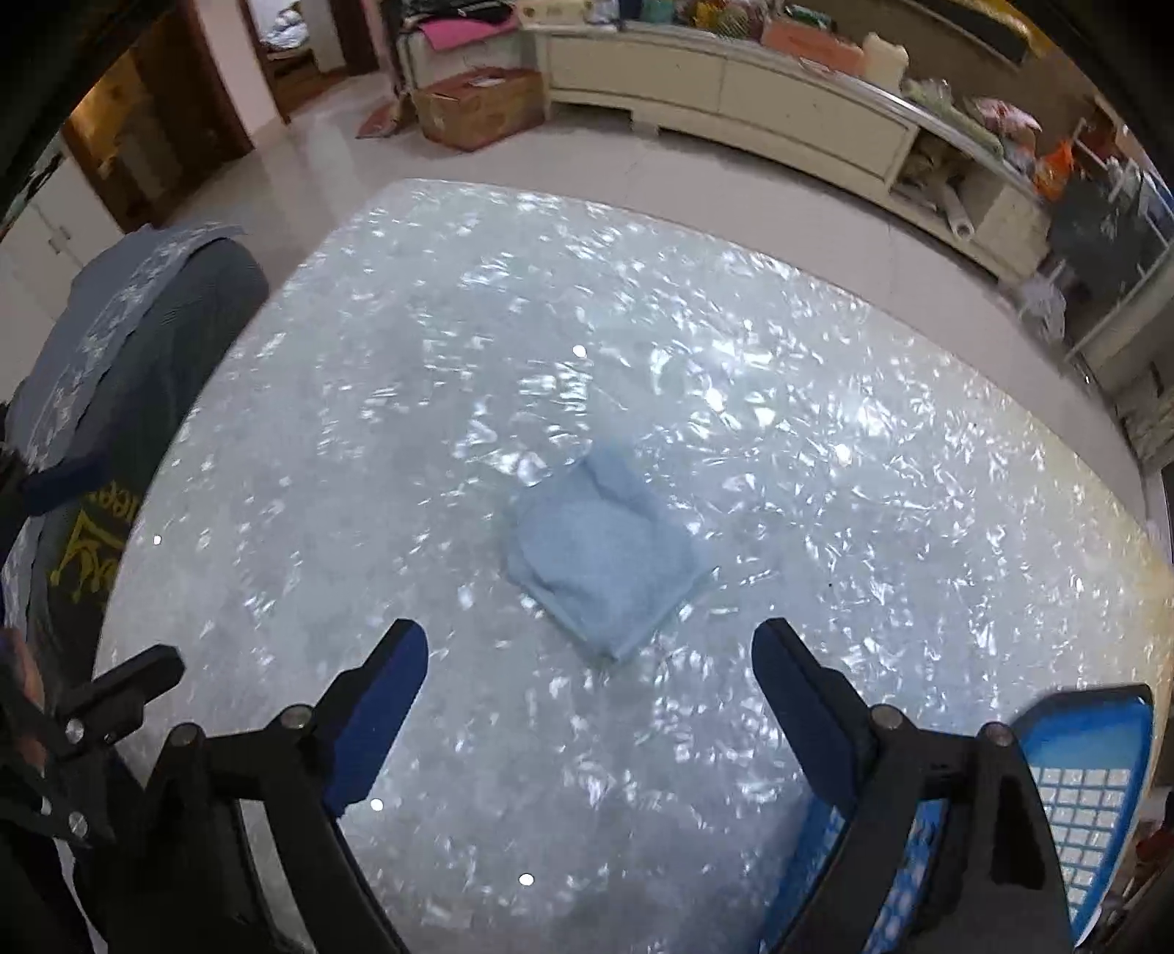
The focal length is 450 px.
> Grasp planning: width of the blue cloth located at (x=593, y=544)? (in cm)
9.1
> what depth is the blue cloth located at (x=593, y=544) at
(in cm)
21.2
